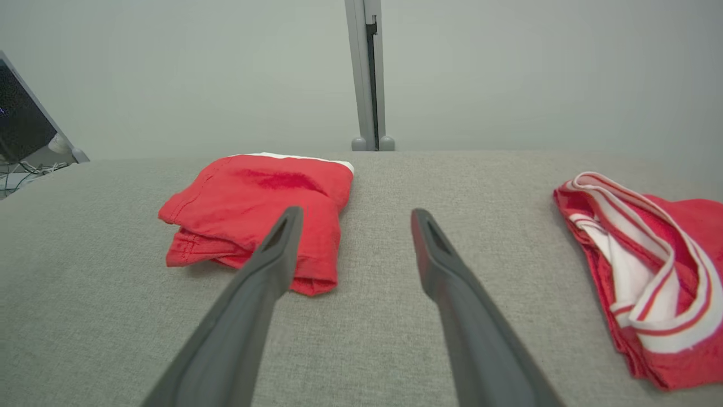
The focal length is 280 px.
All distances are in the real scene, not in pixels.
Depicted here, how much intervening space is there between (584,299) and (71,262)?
0.48m

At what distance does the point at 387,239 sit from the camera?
26.0 centimetres

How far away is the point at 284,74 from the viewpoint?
2.069ft

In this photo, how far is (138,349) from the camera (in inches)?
7.98

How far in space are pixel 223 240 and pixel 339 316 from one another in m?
0.11

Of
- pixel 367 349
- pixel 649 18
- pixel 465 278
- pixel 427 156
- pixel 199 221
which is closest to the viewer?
pixel 465 278

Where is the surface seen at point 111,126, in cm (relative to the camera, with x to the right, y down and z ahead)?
(-75.5, -22.3, 81.6)

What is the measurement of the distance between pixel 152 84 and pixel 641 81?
1.10 m

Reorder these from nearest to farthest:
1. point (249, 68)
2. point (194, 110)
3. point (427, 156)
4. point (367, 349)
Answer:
point (367, 349) < point (427, 156) < point (249, 68) < point (194, 110)

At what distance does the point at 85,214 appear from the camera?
353 millimetres

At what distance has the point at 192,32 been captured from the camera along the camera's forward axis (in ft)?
1.99

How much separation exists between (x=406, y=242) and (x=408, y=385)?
11.5 cm

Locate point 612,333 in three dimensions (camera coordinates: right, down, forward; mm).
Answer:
(169, 89, 177)

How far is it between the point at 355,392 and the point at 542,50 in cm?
63.6

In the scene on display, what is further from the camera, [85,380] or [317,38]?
[317,38]

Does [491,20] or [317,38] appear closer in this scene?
[491,20]

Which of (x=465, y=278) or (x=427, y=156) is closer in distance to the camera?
(x=465, y=278)

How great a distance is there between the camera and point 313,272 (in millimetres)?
204

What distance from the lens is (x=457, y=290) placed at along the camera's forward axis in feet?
0.24

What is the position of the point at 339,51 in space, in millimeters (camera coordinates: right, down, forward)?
(-43, -315, 582)

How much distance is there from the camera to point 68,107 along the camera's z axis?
79.8cm

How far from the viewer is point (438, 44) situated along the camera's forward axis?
542mm

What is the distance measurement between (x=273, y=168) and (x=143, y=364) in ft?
0.62
